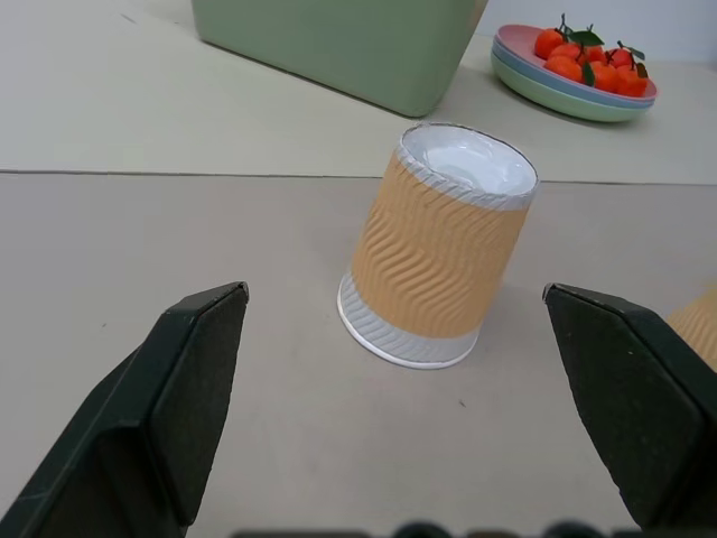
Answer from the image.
Which is farther away in this picture, the spot at pixel (184, 510) or the spot at pixel (445, 230)? Answer in JSON.
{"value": "spot at pixel (445, 230)"}
the depth at the spot at pixel (320, 463)? (in inches) Answer in JSON.
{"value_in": 6.3}
nearer the camera? the spot at pixel (315, 290) or the spot at pixel (466, 259)
Answer in JSON.
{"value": "spot at pixel (466, 259)"}
Identify the one closer to the camera: the spot at pixel (481, 478) or the spot at pixel (72, 219). Answer in JSON.
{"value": "spot at pixel (481, 478)"}
